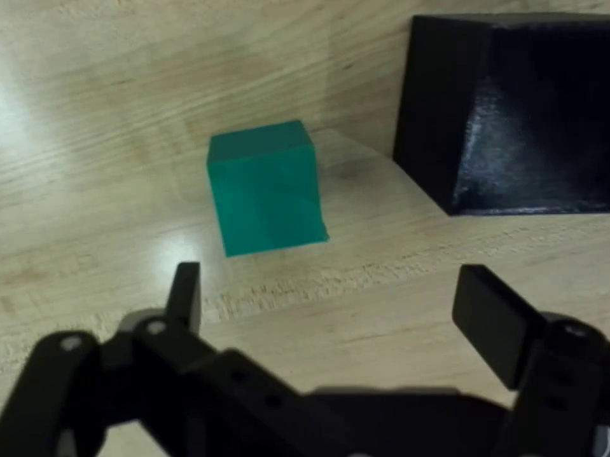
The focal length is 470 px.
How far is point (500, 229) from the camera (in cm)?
25.4
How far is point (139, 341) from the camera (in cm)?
10.8
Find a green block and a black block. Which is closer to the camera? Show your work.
Green block: pixel (261, 163), depth ≈ 18.6 cm
Black block: pixel (524, 131), depth ≈ 15.6 cm
Depths: 15.6 < 18.6
Closer to the camera: black block
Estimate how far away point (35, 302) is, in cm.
27.1
